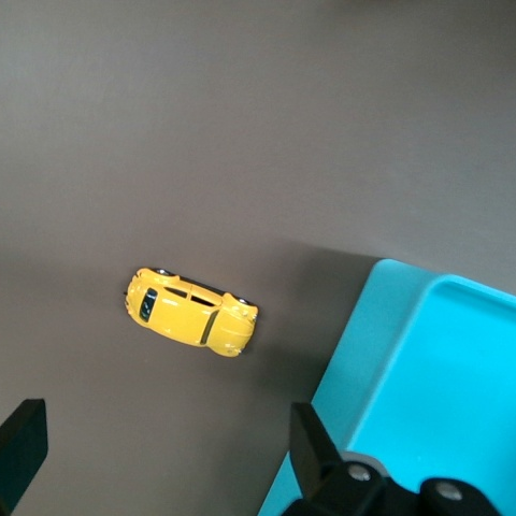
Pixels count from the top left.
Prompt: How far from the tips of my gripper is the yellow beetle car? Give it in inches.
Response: Approx. 6.2 in.

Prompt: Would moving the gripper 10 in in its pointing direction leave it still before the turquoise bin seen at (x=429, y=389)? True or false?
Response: False.

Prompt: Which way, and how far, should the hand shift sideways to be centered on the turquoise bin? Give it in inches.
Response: Right by 8.3 in.

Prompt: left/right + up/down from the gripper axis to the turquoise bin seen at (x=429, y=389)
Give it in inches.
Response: Right by 8.3 in; down by 2.9 in.

